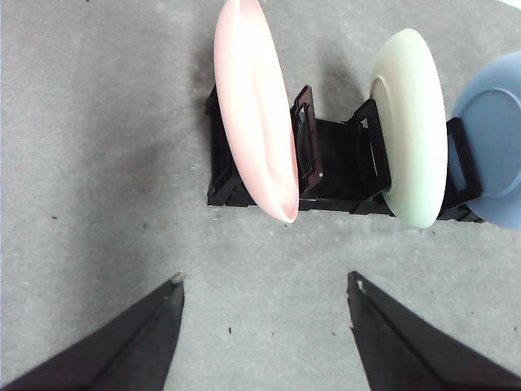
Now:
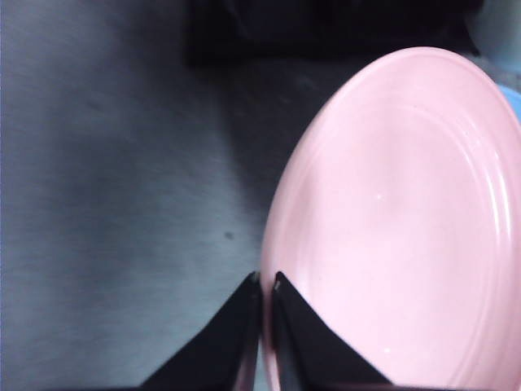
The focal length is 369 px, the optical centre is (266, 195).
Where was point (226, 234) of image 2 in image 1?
[229, 328]
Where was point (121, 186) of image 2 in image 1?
[157, 284]
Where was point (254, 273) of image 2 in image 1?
on the gripper
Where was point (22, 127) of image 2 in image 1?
[96, 237]
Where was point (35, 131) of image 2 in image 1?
[104, 240]
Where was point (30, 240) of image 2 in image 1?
[84, 321]
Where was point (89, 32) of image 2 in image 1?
[152, 180]
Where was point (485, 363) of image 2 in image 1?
out of view
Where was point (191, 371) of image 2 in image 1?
on the gripper
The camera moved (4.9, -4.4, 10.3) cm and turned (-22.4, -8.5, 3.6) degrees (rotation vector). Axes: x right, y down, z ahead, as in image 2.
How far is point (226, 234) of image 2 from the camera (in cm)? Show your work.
Match in image 1: (229, 328)
Lens distortion: small
Without the rotation = (229, 328) rotated by (22.4, 8.5, -3.6) degrees = (289, 178)
Parallax in x = 289 - 226 = 63 px
Pixels from centre = 289 - 266 = 23 px
Depth = (focal length * move right - pixels from centre * move ahead) / parallax = (369 * 4.9 - 23 * 10.3) / 63 = (1808.1 - 236.9) / 63 = 1571.2 / 63 = 24.9 cm
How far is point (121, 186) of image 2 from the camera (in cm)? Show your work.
Match in image 1: (157, 284)
Lens distortion: small
Without the rotation = (157, 284) rotated by (22.4, 8.5, -3.6) degrees = (217, 142)
Parallax in x = 217 - 121 = 96 px
Pixels from centre = 217 - 266 = -49 px
Depth = (focal length * move right - pixels from centre * move ahead) / parallax = (369 * 4.9 - (-49) * 10.3) / 96 = (1808.1 - (-504.7)) / 96 = 2312.8 / 96 = 24.1 cm
